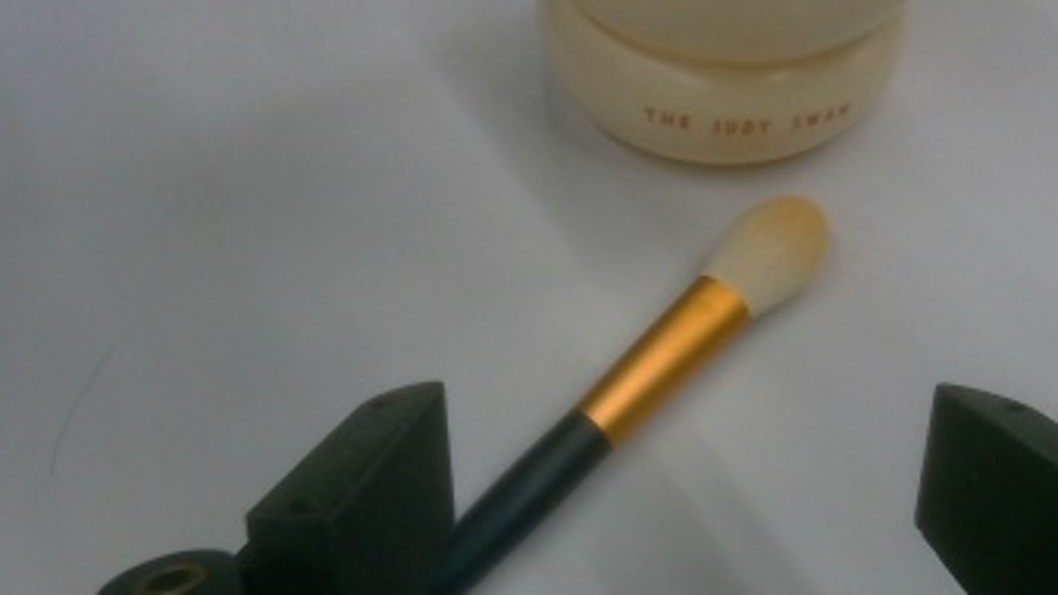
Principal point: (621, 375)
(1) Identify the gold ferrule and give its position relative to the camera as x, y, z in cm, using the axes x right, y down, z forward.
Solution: (1.8, -1.2, 15.2)
